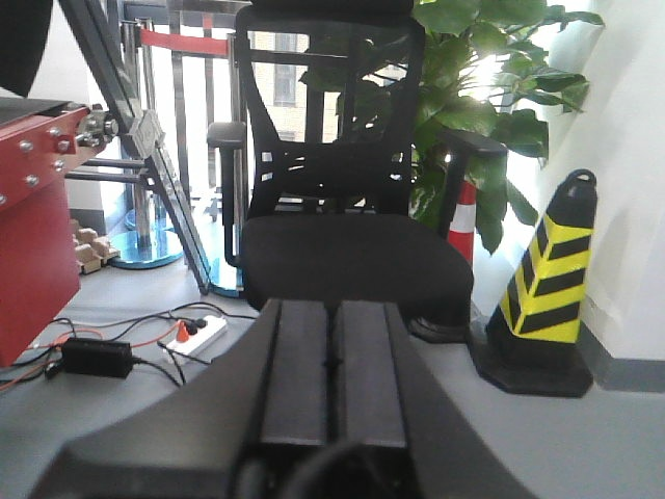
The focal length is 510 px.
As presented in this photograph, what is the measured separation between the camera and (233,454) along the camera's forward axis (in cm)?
6.4

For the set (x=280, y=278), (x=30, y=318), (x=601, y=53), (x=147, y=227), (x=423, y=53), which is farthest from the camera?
(x=147, y=227)

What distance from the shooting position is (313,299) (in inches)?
38.15

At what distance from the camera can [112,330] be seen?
5.206ft

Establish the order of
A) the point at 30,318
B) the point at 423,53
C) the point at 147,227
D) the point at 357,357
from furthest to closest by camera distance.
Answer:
1. the point at 147,227
2. the point at 423,53
3. the point at 30,318
4. the point at 357,357

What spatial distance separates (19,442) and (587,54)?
1.908 meters

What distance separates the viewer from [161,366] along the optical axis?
4.744 feet

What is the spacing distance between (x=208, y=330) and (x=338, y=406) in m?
1.558

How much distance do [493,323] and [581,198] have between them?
49.4cm

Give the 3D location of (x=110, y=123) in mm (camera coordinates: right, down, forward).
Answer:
(-417, -202, 1004)

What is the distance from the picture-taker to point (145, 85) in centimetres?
191.5

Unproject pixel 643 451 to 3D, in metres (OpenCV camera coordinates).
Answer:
(0.784, 0.553, 1.247)

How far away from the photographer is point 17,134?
766mm

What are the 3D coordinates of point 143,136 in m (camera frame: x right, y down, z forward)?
(-0.396, -0.198, 1.131)

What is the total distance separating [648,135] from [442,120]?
51.6cm

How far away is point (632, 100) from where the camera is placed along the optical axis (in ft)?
4.538

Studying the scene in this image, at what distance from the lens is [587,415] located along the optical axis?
1358 millimetres

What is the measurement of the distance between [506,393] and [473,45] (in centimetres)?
98.6

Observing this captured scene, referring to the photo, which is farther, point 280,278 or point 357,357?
point 280,278

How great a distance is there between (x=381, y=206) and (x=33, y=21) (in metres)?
0.918

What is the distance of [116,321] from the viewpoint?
5.362ft

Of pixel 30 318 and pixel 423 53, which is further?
pixel 423 53

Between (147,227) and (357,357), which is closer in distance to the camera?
(357,357)
